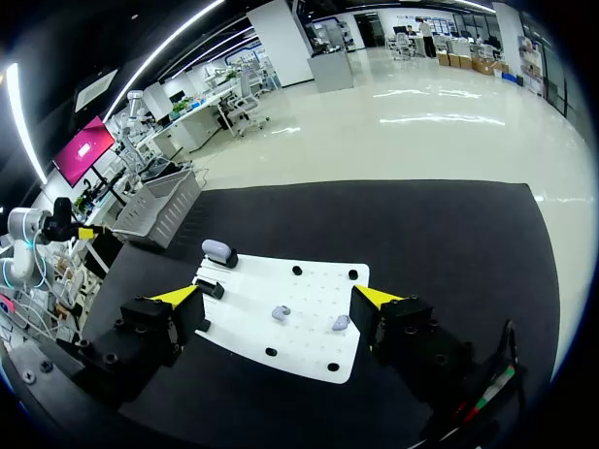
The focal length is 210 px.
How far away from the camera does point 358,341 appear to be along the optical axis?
20.7 cm

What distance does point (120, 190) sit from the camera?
4.952ft

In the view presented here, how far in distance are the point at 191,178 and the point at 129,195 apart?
1904mm

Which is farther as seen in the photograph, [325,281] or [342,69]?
[342,69]

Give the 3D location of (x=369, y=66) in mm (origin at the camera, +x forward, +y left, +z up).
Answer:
(3797, -1853, 3919)

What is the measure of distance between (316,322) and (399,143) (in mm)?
1941

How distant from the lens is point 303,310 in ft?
0.826

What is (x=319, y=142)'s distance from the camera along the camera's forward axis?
2103mm

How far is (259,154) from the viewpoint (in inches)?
93.07

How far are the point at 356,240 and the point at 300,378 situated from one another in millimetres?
209

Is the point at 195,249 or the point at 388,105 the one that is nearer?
the point at 195,249

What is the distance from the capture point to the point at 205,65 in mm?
4352

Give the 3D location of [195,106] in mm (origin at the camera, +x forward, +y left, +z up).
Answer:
(3345, 2113, 2463)

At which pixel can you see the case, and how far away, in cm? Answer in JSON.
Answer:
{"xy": [217, 250], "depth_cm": 30.5}

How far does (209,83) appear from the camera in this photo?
4.003 meters

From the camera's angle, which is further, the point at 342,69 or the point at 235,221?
the point at 342,69

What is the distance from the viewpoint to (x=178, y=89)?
14.452 ft

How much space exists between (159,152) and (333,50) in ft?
13.519
